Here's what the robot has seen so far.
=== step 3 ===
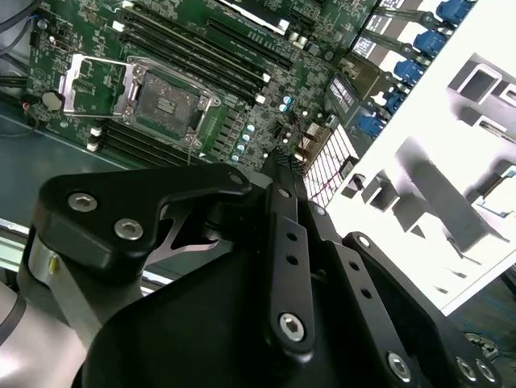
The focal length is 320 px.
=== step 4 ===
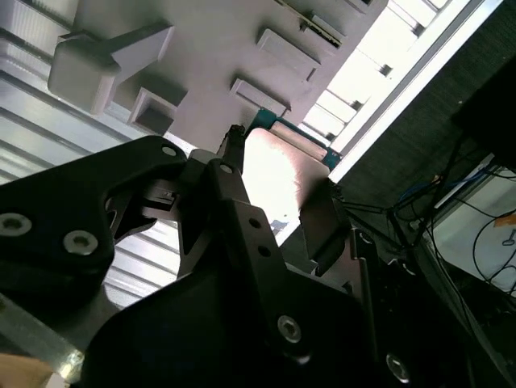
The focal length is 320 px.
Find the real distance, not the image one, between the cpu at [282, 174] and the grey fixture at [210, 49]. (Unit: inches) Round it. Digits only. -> 7
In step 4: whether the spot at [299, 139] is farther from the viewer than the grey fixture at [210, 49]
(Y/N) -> N
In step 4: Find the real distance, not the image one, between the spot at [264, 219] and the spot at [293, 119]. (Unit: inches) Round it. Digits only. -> 9
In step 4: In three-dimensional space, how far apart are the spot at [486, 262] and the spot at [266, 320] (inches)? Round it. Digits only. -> 66
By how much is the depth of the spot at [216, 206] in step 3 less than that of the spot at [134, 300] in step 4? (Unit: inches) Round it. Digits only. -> 15
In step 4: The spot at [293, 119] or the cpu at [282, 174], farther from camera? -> spot at [293, 119]
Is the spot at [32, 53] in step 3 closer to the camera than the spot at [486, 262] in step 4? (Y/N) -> Y
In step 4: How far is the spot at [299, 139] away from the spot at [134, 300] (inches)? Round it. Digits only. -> 17
